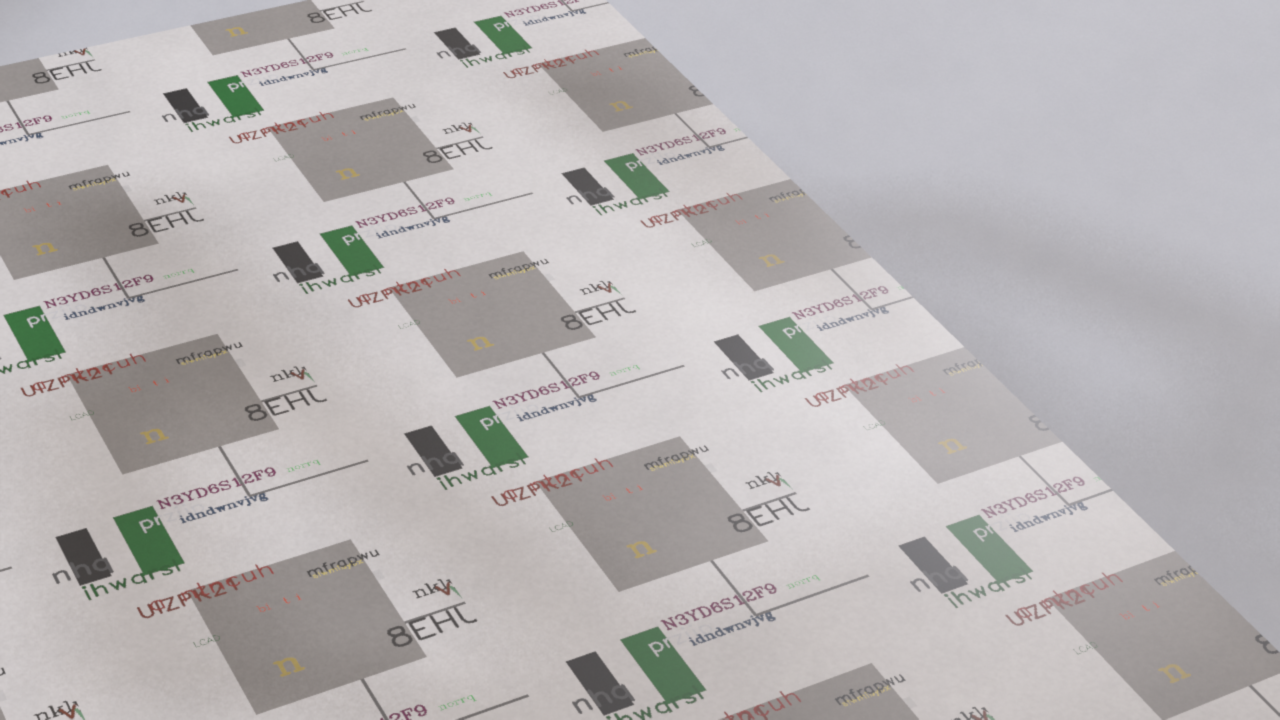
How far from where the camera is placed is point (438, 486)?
1.083 feet

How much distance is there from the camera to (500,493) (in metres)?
0.33

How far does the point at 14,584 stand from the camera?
311 millimetres

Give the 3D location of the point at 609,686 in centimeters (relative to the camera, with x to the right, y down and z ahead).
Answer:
(-0.4, 4.1, 30.1)

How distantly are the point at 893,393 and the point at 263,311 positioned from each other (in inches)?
3.74

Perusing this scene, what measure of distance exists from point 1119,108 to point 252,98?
15.6 centimetres

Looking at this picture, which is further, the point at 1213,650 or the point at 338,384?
the point at 338,384

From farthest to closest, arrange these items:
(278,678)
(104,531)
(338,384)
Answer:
(338,384) → (104,531) → (278,678)

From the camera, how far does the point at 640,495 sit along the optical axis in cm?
33.0

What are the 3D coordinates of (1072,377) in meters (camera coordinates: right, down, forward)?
(0.067, 0.003, 0.372)

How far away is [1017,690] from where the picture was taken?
0.30 metres

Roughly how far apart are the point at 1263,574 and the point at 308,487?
13.4 cm

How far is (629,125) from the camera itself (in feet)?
1.33

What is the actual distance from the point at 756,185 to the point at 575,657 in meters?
0.11

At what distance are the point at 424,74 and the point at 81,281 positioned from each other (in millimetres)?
80

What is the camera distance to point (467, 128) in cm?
40.3

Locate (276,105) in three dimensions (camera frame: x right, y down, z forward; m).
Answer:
(-0.062, -0.043, 0.406)

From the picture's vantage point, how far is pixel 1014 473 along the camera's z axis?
33.7 centimetres

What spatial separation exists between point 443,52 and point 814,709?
16.7 centimetres

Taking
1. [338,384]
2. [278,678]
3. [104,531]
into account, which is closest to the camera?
[278,678]

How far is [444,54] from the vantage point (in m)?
0.42

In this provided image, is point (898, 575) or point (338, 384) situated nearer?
point (898, 575)
